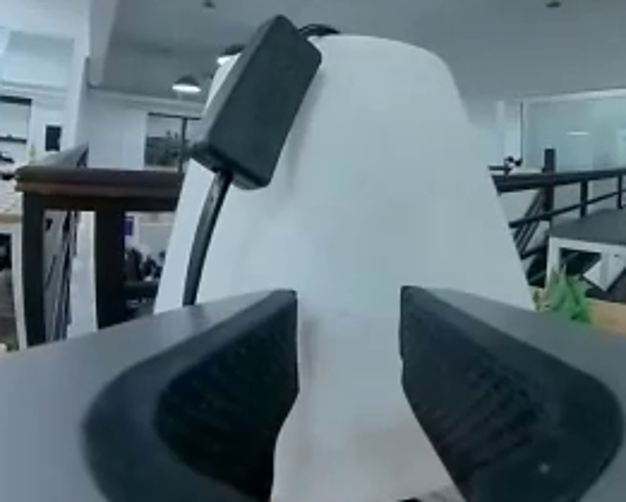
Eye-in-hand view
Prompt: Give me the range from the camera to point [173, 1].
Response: 464.8 cm.

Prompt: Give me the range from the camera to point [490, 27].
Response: 501.6 cm.

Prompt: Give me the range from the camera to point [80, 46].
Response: 394.8 cm.

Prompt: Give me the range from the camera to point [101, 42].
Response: 334.3 cm.

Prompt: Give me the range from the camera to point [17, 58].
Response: 432.3 cm.

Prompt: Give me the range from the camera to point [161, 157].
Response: 651.9 cm.

